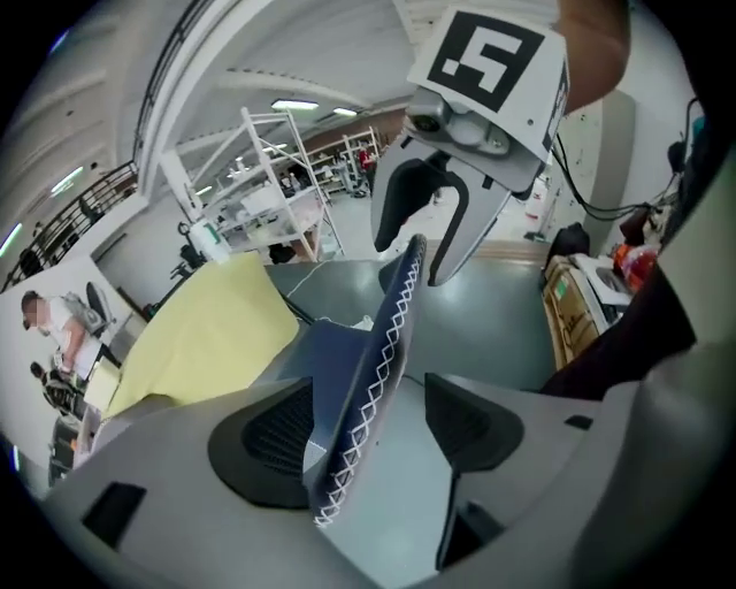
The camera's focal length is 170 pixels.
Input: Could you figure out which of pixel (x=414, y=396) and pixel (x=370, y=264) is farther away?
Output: pixel (x=370, y=264)
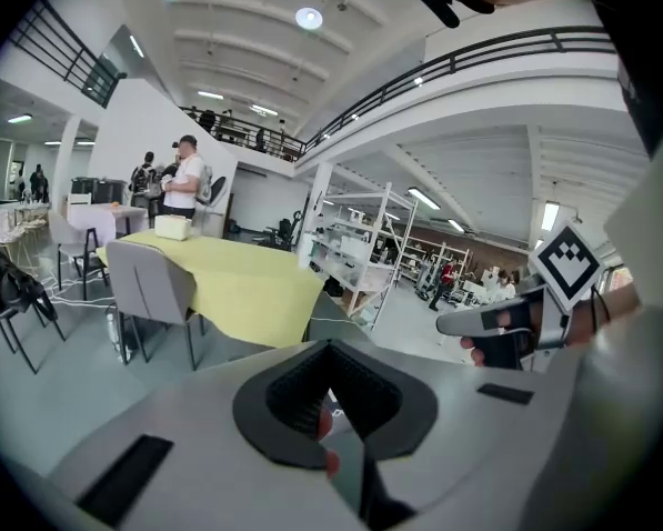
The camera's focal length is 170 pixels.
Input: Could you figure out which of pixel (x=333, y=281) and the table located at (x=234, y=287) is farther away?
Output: pixel (x=333, y=281)
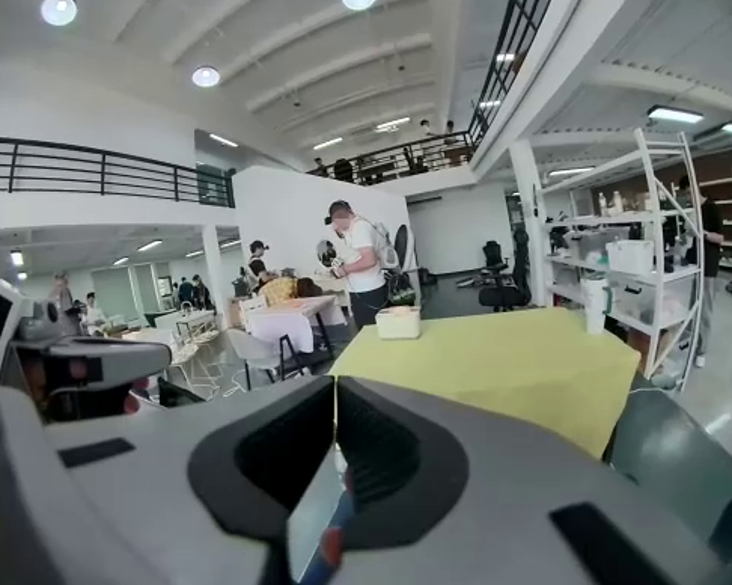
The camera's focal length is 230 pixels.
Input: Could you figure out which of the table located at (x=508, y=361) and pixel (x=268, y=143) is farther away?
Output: pixel (x=268, y=143)
